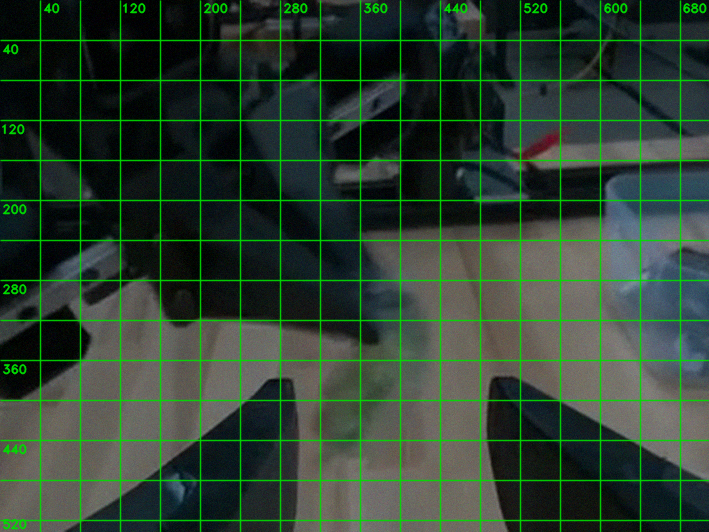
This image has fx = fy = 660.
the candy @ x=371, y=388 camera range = 179 mm
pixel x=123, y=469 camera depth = 352 mm
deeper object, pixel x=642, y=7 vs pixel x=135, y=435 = Pixel x=642, y=7
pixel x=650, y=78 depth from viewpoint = 3989 mm
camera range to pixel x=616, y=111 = 3527 mm
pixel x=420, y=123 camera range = 554 mm
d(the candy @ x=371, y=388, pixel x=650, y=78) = 4343 mm
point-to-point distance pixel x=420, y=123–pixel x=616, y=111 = 3323 mm
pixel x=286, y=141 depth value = 203 mm
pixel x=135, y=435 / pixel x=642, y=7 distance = 4743 mm
